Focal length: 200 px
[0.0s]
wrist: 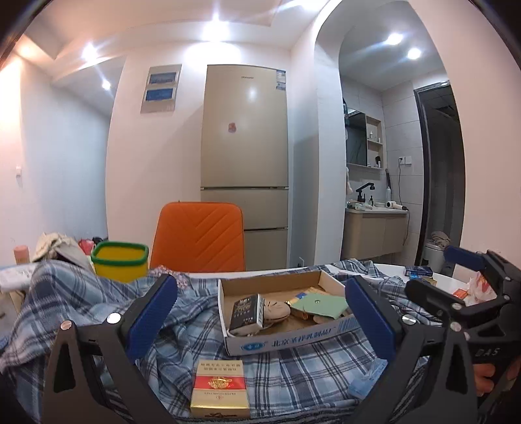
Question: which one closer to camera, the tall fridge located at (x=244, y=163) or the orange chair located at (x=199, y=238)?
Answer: The orange chair

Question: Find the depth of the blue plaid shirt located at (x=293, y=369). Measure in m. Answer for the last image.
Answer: ~0.21 metres

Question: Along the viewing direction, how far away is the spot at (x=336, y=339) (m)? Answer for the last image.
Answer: ~0.26 metres

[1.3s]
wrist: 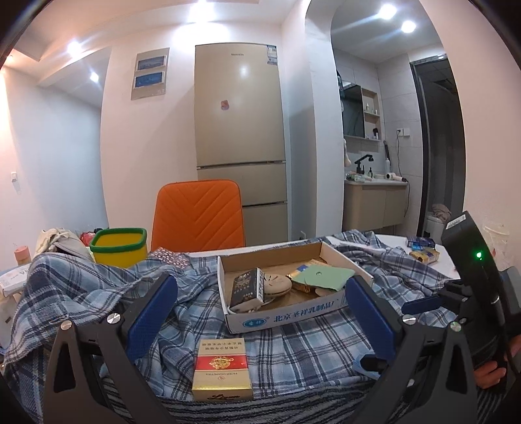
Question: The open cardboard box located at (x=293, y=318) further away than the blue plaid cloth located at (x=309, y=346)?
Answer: Yes

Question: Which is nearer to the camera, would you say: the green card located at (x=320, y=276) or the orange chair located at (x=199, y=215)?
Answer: The green card

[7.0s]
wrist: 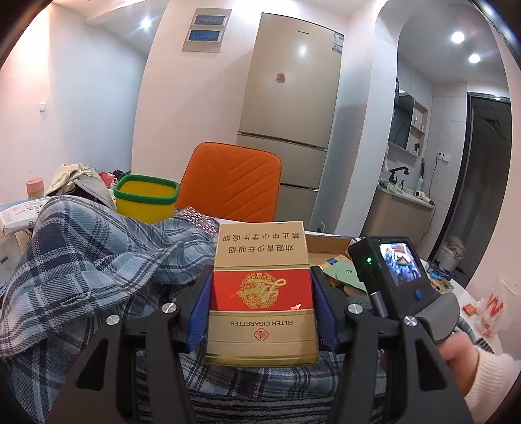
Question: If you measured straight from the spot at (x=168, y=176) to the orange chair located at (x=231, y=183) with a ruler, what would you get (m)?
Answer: ~1.13 metres

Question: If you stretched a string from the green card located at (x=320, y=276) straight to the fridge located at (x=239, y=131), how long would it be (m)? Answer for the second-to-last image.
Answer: ~0.96 metres

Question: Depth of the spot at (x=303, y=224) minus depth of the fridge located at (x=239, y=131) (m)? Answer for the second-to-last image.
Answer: ~0.55 metres

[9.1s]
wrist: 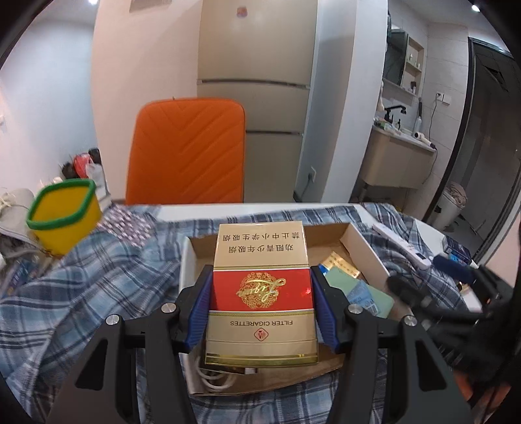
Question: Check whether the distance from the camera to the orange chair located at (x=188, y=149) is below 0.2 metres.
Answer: No

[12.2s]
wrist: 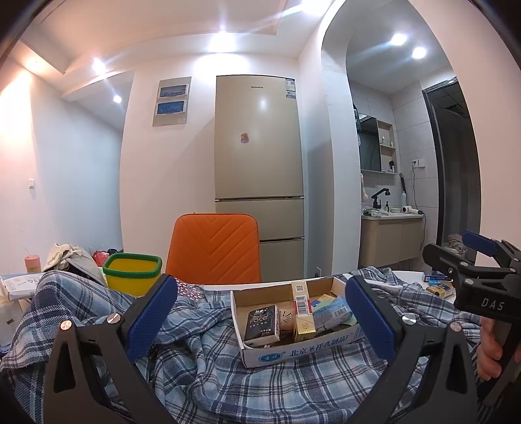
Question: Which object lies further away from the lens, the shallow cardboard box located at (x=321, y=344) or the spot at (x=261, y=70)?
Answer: The spot at (x=261, y=70)

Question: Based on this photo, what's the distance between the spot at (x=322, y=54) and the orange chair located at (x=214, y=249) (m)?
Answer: ~1.65 metres

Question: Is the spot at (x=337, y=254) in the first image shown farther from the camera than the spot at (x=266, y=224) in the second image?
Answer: Yes

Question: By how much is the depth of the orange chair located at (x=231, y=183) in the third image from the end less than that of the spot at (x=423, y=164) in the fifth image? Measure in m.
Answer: 0.83 metres

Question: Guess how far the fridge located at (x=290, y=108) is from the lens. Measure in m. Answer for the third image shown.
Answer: ~0.96 metres

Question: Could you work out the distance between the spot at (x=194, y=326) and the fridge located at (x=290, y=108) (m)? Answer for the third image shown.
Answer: ~1.11 metres

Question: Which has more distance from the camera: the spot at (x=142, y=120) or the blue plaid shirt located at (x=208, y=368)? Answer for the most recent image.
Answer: The spot at (x=142, y=120)

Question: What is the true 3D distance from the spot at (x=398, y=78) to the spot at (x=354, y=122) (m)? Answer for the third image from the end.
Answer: ~1.05 metres

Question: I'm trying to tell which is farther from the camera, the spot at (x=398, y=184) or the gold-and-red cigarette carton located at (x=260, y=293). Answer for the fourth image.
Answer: The spot at (x=398, y=184)

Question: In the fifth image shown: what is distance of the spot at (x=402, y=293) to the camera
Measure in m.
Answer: ~0.32 metres

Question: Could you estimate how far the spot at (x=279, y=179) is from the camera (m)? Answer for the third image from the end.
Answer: ~0.66 metres

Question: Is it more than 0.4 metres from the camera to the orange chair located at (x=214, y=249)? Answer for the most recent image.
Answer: Yes

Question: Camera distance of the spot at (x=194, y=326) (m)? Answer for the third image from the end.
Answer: ~0.07 metres

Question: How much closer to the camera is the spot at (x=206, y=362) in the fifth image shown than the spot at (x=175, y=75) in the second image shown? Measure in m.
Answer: 1.06 metres

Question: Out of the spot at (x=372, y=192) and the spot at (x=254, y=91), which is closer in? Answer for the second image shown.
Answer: The spot at (x=254, y=91)

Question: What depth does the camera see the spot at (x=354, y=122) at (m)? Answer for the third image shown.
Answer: ~1.20 metres

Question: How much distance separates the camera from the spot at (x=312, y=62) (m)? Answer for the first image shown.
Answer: ~1.21 metres

